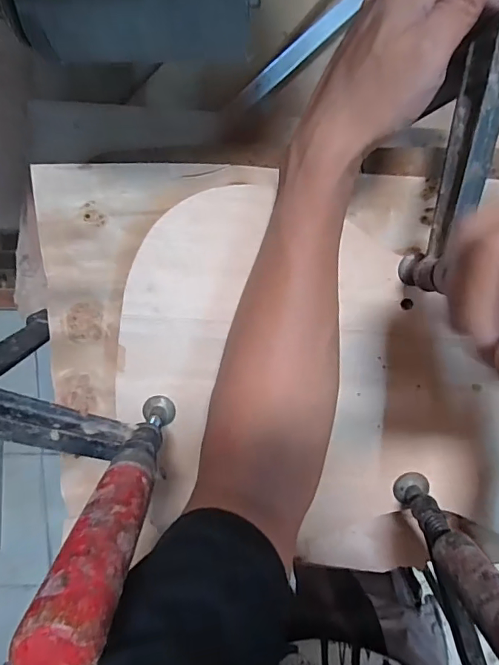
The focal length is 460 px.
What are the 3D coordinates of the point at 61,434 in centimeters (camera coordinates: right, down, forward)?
(-11.5, 6.1, 29.3)

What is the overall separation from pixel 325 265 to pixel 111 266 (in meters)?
0.165

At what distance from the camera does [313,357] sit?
297 mm

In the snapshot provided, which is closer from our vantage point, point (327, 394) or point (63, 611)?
point (63, 611)

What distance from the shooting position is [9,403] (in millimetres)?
312

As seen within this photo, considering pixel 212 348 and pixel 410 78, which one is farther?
pixel 212 348

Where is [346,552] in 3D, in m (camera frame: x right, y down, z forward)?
(0.084, 0.188, 0.413)

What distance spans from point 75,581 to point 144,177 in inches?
10.38

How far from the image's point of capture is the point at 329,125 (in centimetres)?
25.7

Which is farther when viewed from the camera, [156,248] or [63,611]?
[156,248]

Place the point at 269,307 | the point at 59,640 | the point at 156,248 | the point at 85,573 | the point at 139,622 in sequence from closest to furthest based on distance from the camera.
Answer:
the point at 59,640 < the point at 85,573 < the point at 139,622 < the point at 269,307 < the point at 156,248

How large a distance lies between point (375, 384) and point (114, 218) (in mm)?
234

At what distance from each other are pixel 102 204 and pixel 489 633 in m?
0.354

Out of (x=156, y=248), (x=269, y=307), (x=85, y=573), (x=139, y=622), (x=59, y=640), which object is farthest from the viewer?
(x=156, y=248)

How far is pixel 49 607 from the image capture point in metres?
0.173

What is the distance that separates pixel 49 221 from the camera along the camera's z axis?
1.073 feet

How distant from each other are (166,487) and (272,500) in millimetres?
119

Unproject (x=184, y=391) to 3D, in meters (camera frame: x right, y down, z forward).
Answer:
(-0.050, 0.044, 0.361)

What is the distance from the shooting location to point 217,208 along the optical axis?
0.318 metres

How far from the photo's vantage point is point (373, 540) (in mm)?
416

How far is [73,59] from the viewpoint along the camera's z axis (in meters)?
0.244

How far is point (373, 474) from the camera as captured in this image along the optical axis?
0.381 metres

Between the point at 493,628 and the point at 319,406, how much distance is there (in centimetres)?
14.4
